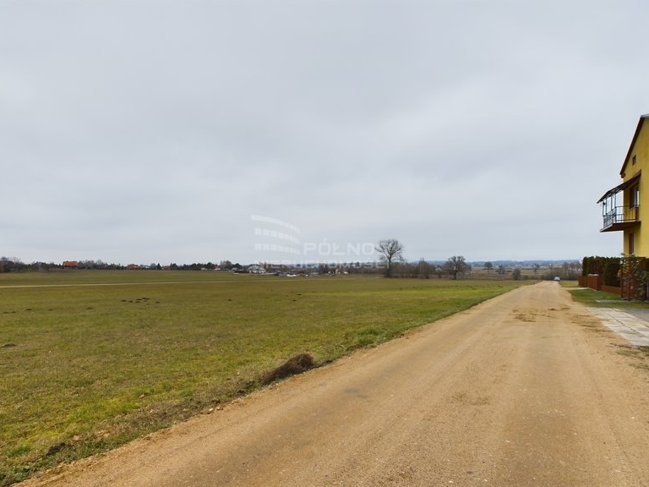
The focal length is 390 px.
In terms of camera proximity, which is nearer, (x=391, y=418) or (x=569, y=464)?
(x=569, y=464)

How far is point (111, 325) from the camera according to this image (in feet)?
52.4

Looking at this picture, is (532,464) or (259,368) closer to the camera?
(532,464)

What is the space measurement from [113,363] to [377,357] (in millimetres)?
6191

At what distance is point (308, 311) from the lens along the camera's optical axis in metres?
21.1

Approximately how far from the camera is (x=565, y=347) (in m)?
8.76

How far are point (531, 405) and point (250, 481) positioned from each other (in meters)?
3.69

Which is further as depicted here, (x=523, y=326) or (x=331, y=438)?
(x=523, y=326)

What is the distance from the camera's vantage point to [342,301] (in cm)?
2851

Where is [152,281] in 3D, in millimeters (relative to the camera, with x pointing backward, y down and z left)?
(-77222, 7670, 34689)

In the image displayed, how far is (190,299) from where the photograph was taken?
30.8 m

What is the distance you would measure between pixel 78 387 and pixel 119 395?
4.11ft

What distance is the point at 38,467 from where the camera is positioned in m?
3.72

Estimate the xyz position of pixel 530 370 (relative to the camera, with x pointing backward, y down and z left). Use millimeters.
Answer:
(-6667, 2196, -3537)

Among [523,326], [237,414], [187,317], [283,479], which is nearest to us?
[283,479]

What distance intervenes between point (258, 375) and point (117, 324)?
1206cm

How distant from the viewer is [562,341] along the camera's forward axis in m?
9.52

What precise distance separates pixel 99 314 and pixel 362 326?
1433 centimetres

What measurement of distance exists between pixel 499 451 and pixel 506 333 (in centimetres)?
806

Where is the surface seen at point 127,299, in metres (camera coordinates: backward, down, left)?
(-30.74, 4.55, 15.85)

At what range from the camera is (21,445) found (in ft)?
14.4

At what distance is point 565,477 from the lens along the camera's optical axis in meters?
3.17

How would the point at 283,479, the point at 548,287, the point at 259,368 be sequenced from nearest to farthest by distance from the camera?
the point at 283,479 < the point at 259,368 < the point at 548,287
